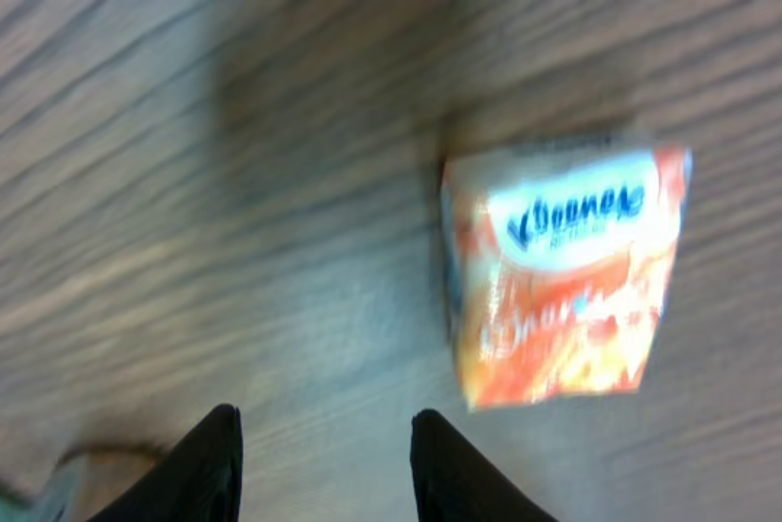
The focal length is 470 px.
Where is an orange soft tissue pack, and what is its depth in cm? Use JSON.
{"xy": [562, 208], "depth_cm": 11.0}
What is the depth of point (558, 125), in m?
0.122
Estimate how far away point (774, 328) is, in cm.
16.0
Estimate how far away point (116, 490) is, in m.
0.180
